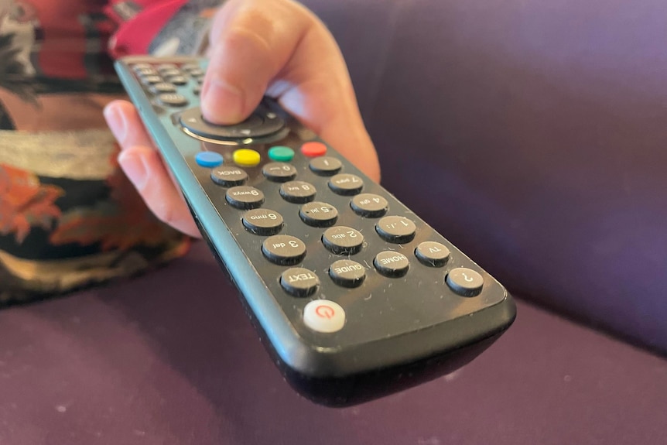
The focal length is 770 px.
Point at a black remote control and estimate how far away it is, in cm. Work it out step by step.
Pixel: (317, 248)
Edge pixels: (116, 63), (453, 369)
Span in the image = √((453 - 116)² + (369 - 63)²) = 455 px
Real span ≈ 11.1 cm
Distance from the camera = focal length · real span / span in the image = 770 · 11.1 / 455 = 18.8 cm
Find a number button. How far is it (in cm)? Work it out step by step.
Pixel: (284, 249)
Edge pixels: (261, 247), (305, 252)
Span in the image = √((305 - 261)² + (252 - 247)²) = 44 px
Real span ≈ 1.0 cm
Distance from the camera = focal length · real span / span in the image = 770 · 1.0 / 44 = 17.5 cm
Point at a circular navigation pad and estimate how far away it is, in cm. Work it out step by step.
Pixel: (234, 131)
Edge pixels: (180, 124), (283, 126)
Span in the image = √((283 - 180)² + (126 - 124)²) = 103 px
Real span ≈ 3.3 cm
Distance from the camera = focal length · real span / span in the image = 770 · 3.3 / 103 = 24.7 cm
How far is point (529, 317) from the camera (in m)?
0.26
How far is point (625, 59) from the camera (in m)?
0.24
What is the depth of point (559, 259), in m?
0.26
